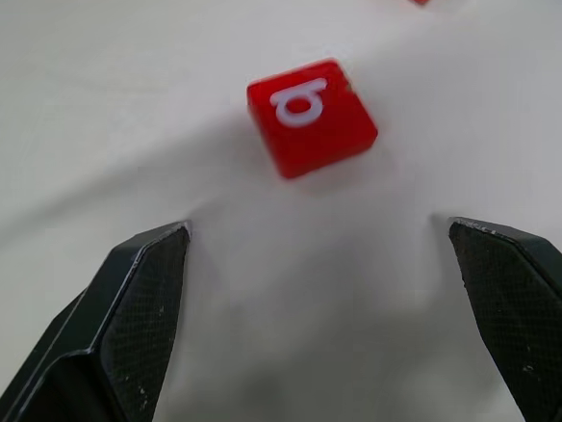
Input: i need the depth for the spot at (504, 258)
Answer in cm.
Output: ~7.6 centimeters
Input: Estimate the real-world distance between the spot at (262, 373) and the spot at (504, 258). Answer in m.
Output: ~0.061 meters
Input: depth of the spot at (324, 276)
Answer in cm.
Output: ~10.2 centimeters
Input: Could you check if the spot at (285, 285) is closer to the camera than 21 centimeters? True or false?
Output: true
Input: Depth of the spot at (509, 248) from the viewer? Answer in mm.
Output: ~74 millimeters
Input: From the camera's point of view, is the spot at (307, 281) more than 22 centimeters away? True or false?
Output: false
